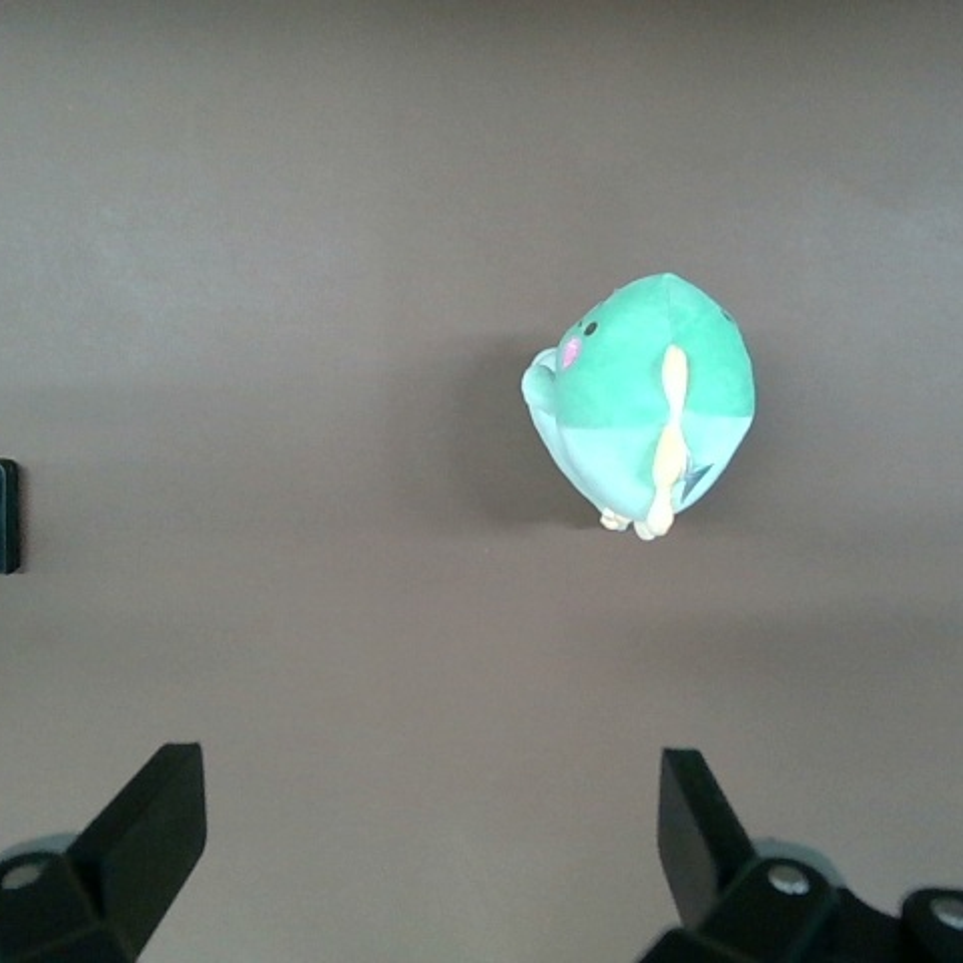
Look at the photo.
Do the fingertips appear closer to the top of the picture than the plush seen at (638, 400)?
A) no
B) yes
A) no
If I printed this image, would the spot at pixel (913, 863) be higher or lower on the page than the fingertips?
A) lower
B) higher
A) lower
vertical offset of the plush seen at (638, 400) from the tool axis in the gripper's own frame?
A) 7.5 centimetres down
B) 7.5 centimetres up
B) 7.5 centimetres up
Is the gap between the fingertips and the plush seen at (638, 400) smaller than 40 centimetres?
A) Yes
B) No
A) Yes
